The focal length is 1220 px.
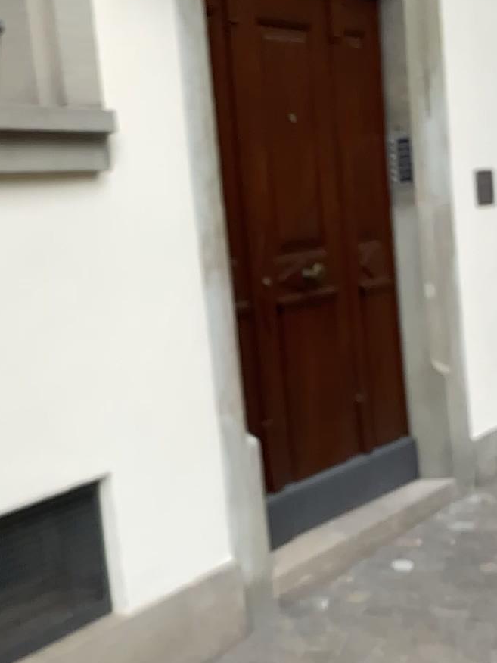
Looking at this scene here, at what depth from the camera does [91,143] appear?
3.03m

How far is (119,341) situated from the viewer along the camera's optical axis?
10.4 ft

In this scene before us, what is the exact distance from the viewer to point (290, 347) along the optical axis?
425cm

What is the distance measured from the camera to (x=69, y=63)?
3.02 m

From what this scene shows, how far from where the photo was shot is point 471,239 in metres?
4.98

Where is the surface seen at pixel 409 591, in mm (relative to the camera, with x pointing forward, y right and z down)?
(3786, 494, 800)

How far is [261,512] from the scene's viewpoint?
4.05m

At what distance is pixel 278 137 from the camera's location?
4.26 m

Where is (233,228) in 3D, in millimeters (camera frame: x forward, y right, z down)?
(4072, -51, -343)

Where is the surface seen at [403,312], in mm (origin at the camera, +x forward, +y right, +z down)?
(4793, 601, -70)

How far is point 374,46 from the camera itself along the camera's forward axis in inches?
186

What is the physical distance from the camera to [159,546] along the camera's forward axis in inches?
130
